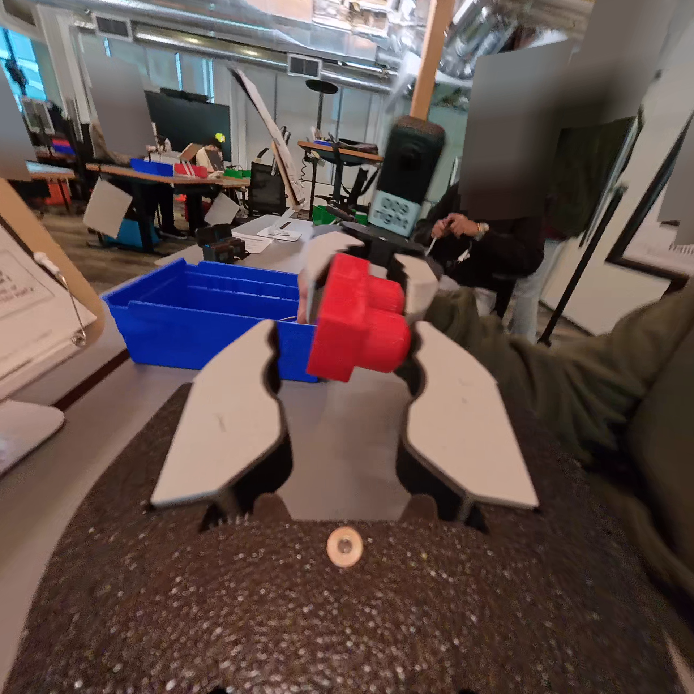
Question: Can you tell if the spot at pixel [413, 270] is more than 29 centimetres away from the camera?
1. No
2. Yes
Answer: 1.

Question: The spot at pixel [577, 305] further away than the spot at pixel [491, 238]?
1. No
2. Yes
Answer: 2.

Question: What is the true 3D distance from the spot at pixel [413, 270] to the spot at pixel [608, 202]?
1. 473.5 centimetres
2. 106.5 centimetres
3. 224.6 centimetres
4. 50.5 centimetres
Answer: 2.

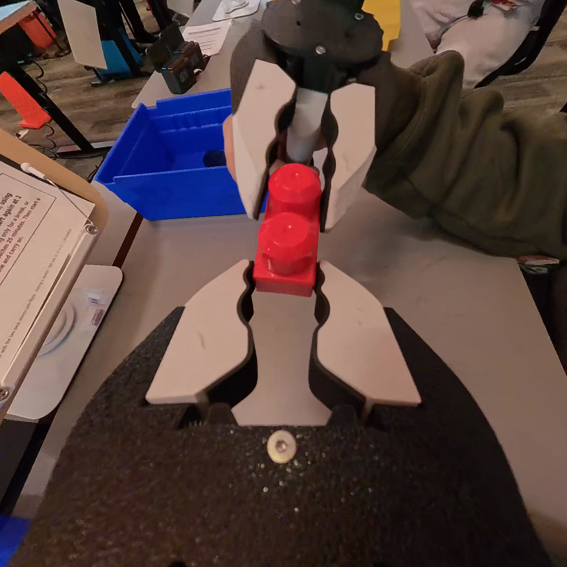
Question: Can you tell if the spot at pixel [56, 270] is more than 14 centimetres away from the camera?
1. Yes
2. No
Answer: 1.

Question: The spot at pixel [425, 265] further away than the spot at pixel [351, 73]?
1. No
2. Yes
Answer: 2.

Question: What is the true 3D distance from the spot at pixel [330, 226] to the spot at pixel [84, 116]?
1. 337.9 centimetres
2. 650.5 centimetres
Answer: 1.

